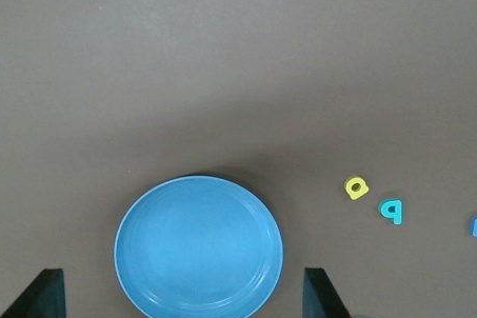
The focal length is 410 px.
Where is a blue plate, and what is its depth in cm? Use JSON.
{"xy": [199, 247], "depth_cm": 49.5}
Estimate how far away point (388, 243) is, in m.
0.504
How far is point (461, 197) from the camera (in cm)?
49.5
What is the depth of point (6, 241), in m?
0.497
